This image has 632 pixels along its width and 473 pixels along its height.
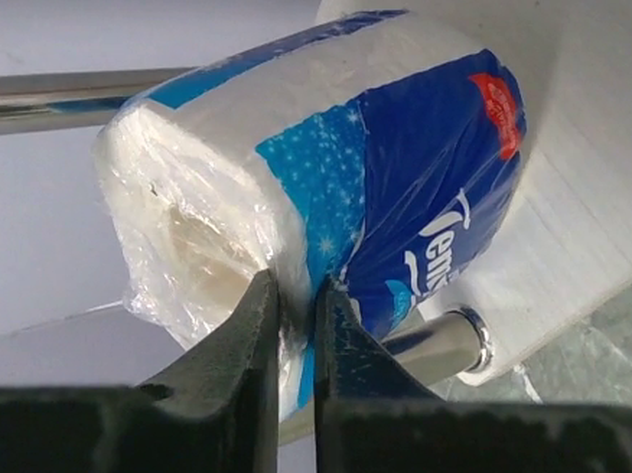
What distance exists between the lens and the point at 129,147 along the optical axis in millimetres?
129

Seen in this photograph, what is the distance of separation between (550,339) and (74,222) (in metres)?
0.355

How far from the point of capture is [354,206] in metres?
0.130

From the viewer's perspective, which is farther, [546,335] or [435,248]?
[546,335]

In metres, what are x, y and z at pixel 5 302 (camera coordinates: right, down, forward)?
(-0.267, 0.056, 0.489)

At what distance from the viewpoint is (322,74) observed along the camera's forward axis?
0.138 meters

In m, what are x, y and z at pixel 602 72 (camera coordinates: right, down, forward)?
(0.088, -0.050, 0.168)

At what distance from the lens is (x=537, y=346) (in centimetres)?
22.5

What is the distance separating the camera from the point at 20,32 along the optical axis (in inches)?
11.05

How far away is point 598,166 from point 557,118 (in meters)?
0.021

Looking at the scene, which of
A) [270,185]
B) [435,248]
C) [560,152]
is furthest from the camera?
[560,152]

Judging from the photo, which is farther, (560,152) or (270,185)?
(560,152)

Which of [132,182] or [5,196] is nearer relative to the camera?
[132,182]

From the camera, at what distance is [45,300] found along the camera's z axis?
516mm

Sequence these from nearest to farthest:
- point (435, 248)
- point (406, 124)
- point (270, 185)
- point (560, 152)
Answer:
point (270, 185), point (406, 124), point (435, 248), point (560, 152)

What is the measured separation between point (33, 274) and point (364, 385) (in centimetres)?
46.2

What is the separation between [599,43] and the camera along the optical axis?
167 millimetres

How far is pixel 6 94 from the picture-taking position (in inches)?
9.18

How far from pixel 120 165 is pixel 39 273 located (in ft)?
1.291

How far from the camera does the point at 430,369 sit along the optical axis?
0.292ft

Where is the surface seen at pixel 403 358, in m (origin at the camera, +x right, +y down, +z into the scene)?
(0.017, 0.023, 0.109)

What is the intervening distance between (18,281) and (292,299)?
1.401 ft

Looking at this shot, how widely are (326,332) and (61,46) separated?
0.869 ft
